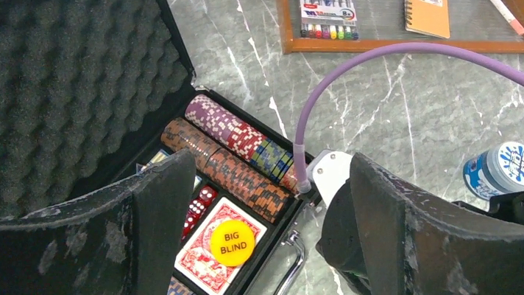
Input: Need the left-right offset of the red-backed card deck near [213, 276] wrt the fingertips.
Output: left by 7.1 centimetres
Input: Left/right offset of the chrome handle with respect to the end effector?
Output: right by 1.5 centimetres
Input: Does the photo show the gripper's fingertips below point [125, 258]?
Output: no
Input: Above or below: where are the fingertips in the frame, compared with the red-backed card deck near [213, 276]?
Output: above
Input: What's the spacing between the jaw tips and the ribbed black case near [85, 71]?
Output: ~24.2 centimetres
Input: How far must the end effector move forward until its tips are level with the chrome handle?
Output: ~4.3 centimetres
